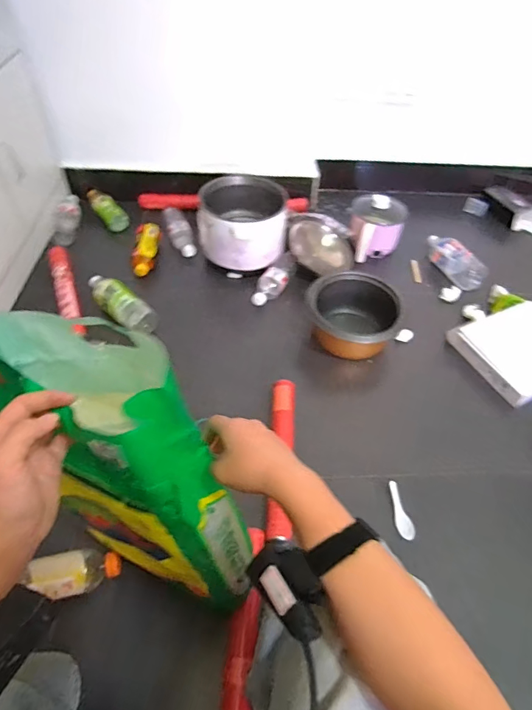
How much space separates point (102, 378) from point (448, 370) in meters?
0.955

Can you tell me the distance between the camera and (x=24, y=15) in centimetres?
122.4

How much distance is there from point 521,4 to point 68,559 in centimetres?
209.8

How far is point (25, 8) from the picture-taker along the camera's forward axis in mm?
1221

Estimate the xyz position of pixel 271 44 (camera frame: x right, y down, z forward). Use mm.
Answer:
(21, -1090, 1626)

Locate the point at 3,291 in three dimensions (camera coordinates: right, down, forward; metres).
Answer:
(-0.678, -0.160, 1.187)

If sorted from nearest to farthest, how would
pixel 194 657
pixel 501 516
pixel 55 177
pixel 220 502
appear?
pixel 220 502, pixel 194 657, pixel 501 516, pixel 55 177

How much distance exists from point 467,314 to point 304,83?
43.00 inches

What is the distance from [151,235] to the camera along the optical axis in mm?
1379

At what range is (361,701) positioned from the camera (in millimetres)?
314

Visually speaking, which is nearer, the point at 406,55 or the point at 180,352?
the point at 180,352

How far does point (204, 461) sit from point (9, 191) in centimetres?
110.1

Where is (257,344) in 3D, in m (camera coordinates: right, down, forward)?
(-0.022, -0.026, 1.205)

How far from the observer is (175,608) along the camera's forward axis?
0.748 meters

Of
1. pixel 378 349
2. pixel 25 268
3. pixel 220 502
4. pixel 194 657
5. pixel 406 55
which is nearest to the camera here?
pixel 220 502

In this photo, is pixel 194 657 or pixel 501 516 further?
pixel 501 516

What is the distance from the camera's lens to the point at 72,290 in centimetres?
123.9

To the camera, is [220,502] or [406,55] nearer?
[220,502]

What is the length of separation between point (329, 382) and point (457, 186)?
1229mm

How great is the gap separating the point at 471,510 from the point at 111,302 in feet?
3.278

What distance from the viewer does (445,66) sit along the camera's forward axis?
165.4cm

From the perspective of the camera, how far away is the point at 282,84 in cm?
170.5

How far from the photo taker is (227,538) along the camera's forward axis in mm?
529
